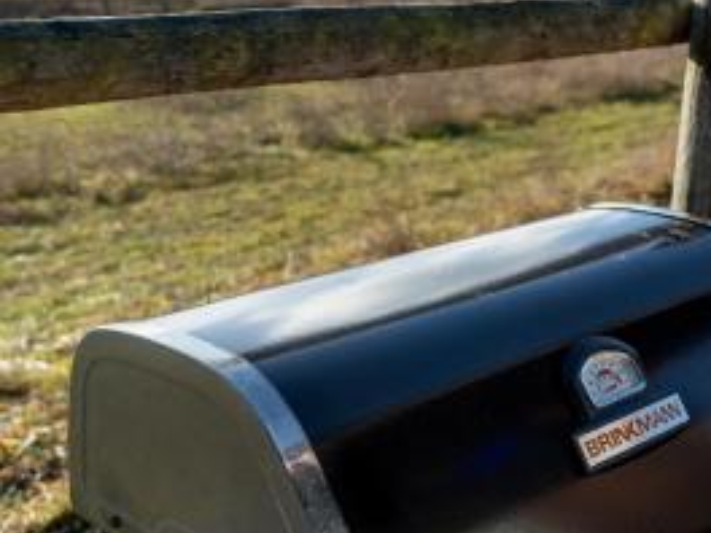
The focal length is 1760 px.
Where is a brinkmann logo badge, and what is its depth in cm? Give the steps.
Pixel: (631, 432)
Endpoints: (580, 453), (685, 407)
Apparent span = √((685 − 580)² + (453 − 407)²) = 115 px
Actual span ≈ 10.9 cm
Depth = focal length × actual span / apparent span = 1760 × 10.9 / 115 = 166.8 cm
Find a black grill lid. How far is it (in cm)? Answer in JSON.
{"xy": [451, 467], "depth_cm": 156.9}
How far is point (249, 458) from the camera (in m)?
1.523
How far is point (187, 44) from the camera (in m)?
2.040
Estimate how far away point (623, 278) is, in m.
1.816
